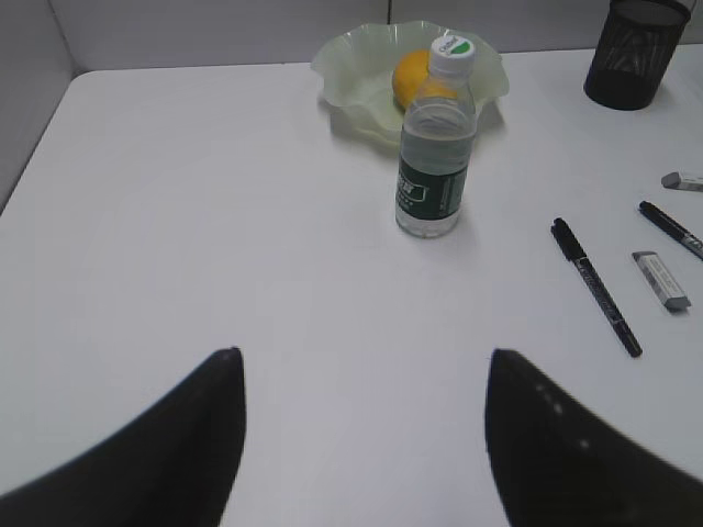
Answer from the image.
- With only rightward moves allowed in the camera's view, which of the bottle near (441, 115) or the eraser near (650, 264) should be moved to close the gap between them?
- the bottle
- If you walked around to the far side and faced the camera, would the bottle near (441, 115) be on your right or left relative to the eraser?
- right
- Picture a shutter sliding up over the image from the bottom. Which gets covered first: the eraser or the bottle near (441, 115)?
- the eraser
